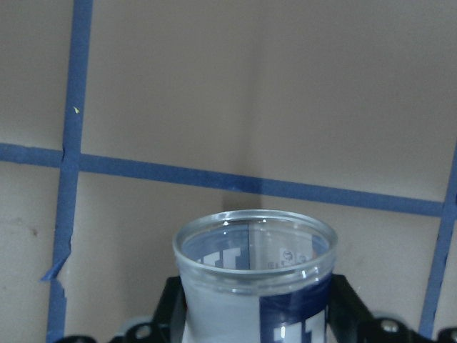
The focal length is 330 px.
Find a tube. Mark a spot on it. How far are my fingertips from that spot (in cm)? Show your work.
Where the fingertips would meet: pixel (255, 293), depth: about 16.0 cm
Tube: pixel (255, 247), depth: about 18.1 cm
Forward = object depth - fingertip depth = 18.1 - 16.0 = 2.1 cm
Right of the fingertips: about 0.2 cm
Down from the fingertips: about -1.7 cm
Straight-line distance = sqrt(forward^2 + right^2 + down^2) = sqrt(2.1^2 + 0.2^2 + (-1.7)^2) = 2.7 cm
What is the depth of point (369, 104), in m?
0.199
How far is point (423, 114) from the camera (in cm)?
20.3
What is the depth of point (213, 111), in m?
0.190
